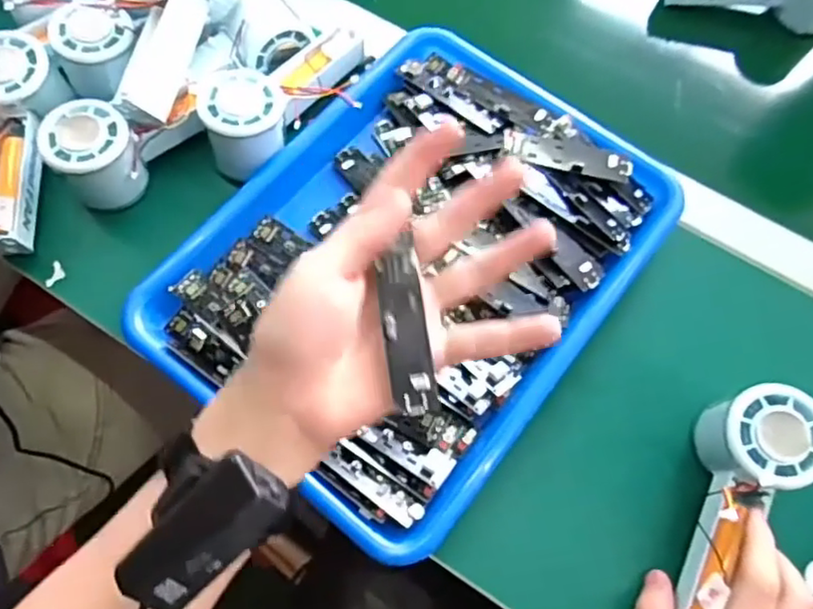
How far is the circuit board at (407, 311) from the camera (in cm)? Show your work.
Endpoints: (399, 236), (425, 414)
Actual span ≈ 8.5 cm
Span in the image = √((425 - 399)² + (414 - 236)²) = 180 px
Focal length ≈ 640 px
Depth = focal length · actual span / span in the image = 640 · 8.5 / 180 = 30.2 cm
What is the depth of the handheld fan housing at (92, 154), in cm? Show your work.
Endpoints: (53, 109), (138, 200)
Actual span ≈ 8.8 cm
Span in the image = √((138 - 53)² + (200 - 109)²) = 125 px
Depth = focal length · actual span / span in the image = 640 · 8.8 / 125 = 45.1 cm
